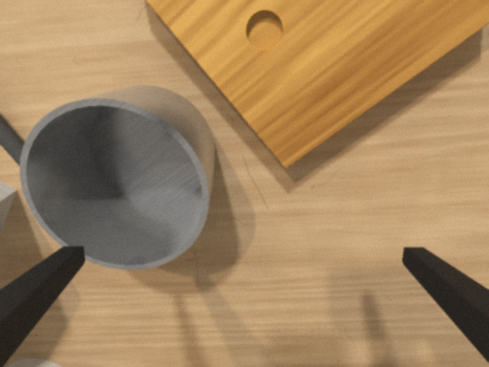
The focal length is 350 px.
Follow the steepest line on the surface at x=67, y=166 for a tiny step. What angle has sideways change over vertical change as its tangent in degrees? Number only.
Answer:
4
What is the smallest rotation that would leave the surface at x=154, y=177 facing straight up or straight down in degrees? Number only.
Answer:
0
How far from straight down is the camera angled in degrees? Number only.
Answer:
25
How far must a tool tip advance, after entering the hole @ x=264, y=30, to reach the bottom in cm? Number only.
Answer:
0.4
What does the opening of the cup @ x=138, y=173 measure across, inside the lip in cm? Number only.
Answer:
6.5
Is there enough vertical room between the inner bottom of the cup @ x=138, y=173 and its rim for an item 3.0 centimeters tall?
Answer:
Yes.
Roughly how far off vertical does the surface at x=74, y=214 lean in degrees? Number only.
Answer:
4
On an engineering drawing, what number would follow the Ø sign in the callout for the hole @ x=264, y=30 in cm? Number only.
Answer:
1.4
